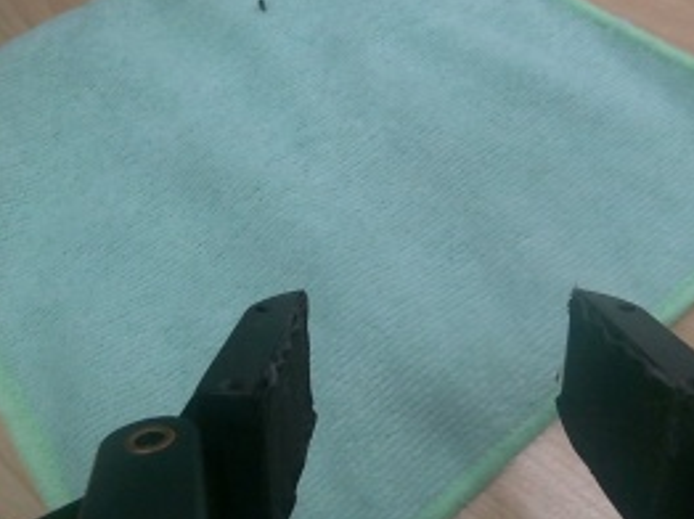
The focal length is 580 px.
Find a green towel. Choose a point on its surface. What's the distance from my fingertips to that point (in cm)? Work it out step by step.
Where the fingertips would meet: pixel (434, 335), depth ≈ 11.2 cm
Green towel: pixel (422, 149), depth ≈ 19.9 cm
Forward = object depth − fingertip depth = 19.9 − 11.2 = 8.7 cm
Right of the fingertips ≈ 0.3 cm
Down from the fingertips ≈ -5.9 cm
Distance = √(forward² + right² + down²) = √(8.7² + 0.3² + (-5.9)²) = 10.5 cm
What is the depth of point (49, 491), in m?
0.155
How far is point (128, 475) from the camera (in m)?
0.062
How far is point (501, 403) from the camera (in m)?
0.159
